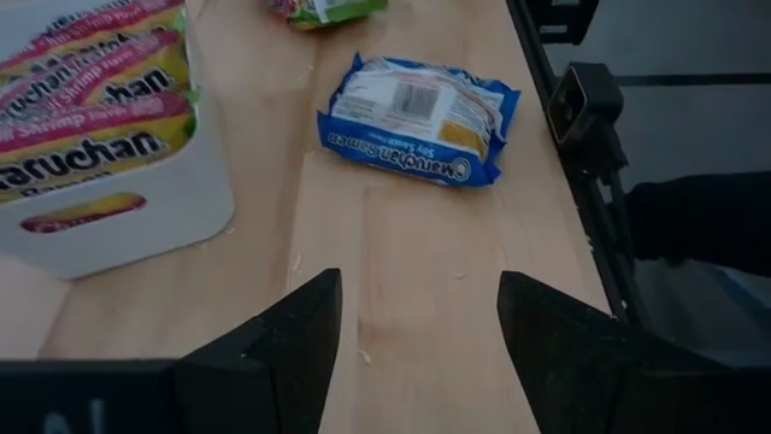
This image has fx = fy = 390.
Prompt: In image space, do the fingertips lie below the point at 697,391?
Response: No.

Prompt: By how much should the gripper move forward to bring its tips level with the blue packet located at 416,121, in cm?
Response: Estimated 18.4 centimeters.

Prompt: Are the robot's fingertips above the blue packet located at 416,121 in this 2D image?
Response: No.

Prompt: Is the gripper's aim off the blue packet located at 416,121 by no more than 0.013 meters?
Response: No.

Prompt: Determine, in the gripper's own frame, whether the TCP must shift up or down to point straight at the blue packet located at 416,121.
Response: The gripper should go up.

